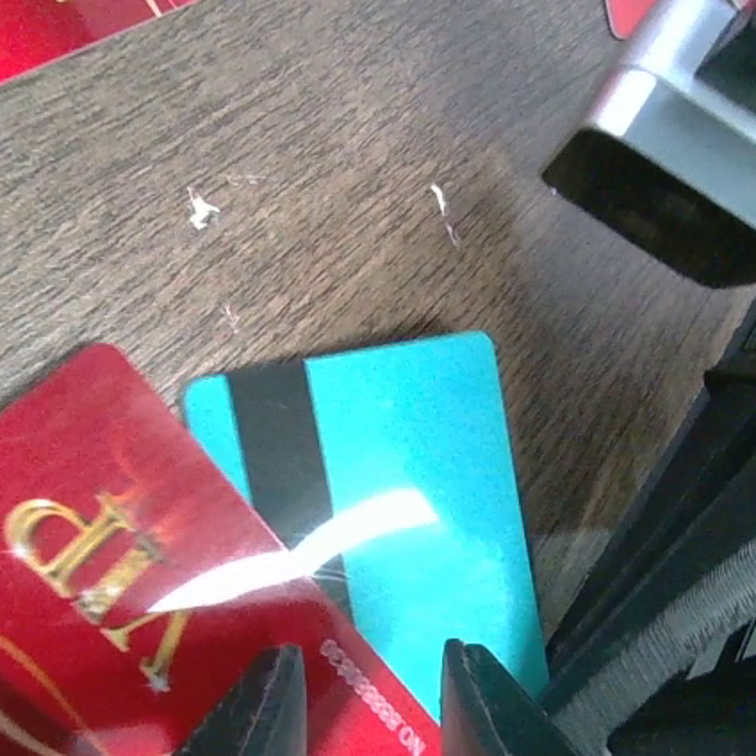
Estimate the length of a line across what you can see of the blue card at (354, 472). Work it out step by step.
Actual span: about 4.9 cm
Opposite edges: (334, 355), (388, 664)
Apparent span = sqrt((388 - 334)^2 + (664 - 355)^2) = 314 px
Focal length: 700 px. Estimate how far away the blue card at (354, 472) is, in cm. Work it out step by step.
Depth = focal length * actual span / apparent span = 700 * 4.9 / 314 = 10.9 cm
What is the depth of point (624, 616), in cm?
11.2
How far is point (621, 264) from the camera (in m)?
0.16
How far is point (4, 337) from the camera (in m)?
0.08
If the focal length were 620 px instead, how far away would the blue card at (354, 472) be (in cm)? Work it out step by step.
Depth = focal length * actual span / apparent span = 620 * 4.9 / 314 = 9.7 cm
